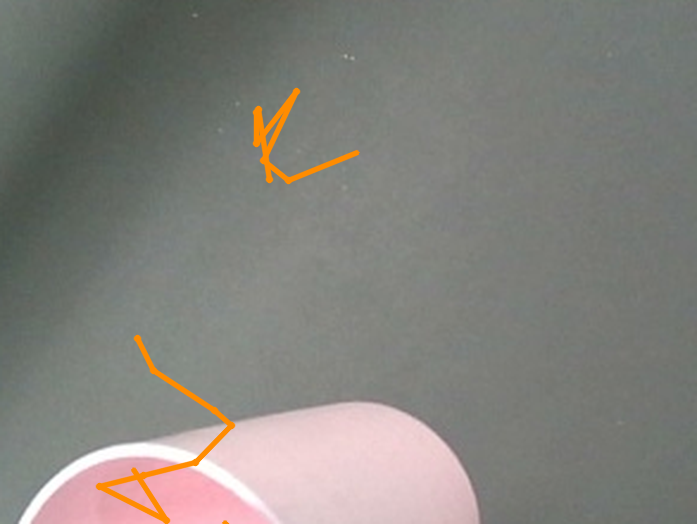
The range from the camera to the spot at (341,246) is 61.1 cm.
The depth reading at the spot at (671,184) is 52.7 cm.
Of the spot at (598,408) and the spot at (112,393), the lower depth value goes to the spot at (598,408).
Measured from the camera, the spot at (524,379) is 58.3 cm away.
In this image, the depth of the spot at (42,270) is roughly 70.0 cm.
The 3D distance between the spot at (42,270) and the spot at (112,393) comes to 10.5 cm.
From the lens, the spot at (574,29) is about 53.1 cm away.
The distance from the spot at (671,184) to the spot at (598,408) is 14.8 cm.
